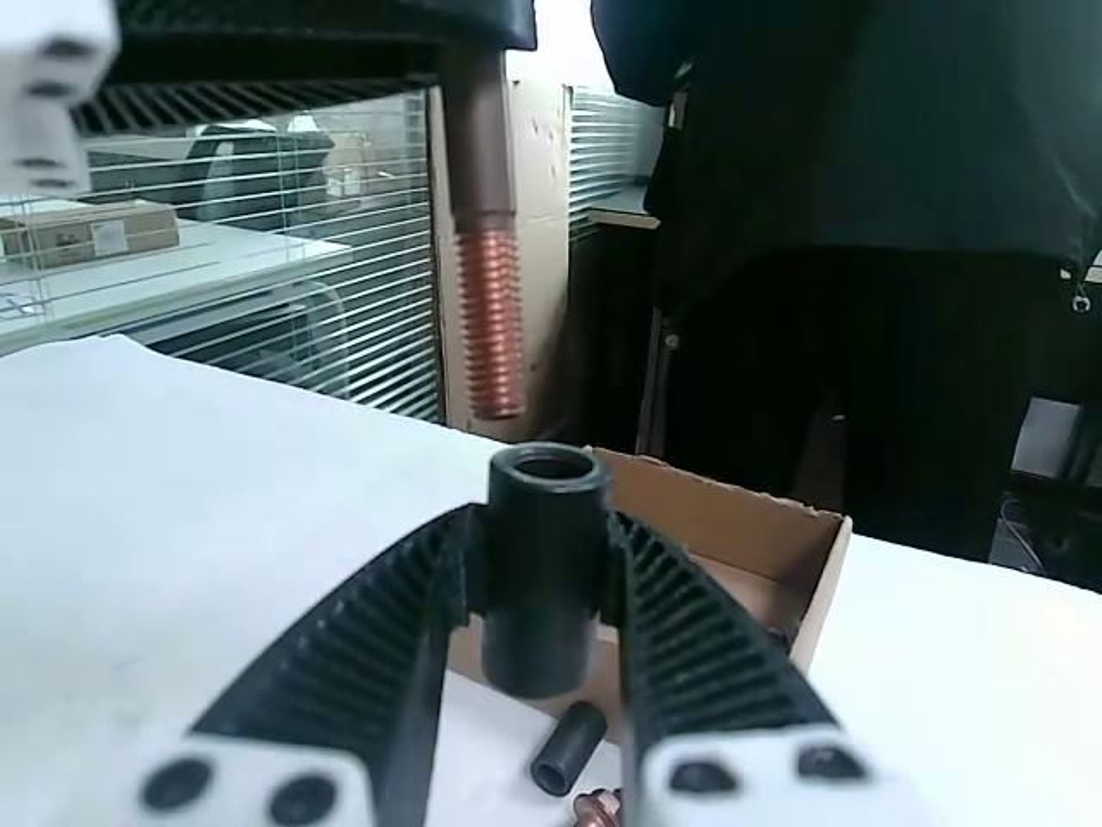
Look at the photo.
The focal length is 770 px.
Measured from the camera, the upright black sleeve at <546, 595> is 13 centimeters away.
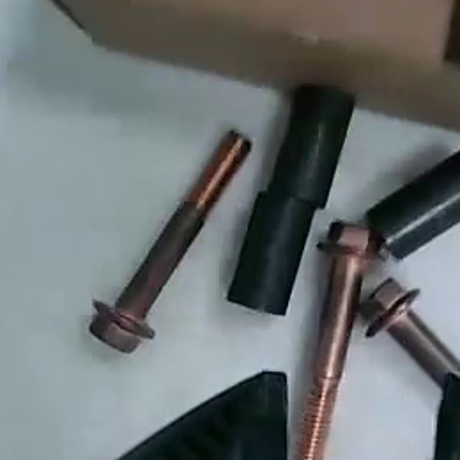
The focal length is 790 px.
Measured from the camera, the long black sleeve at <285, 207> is 22 centimeters away.
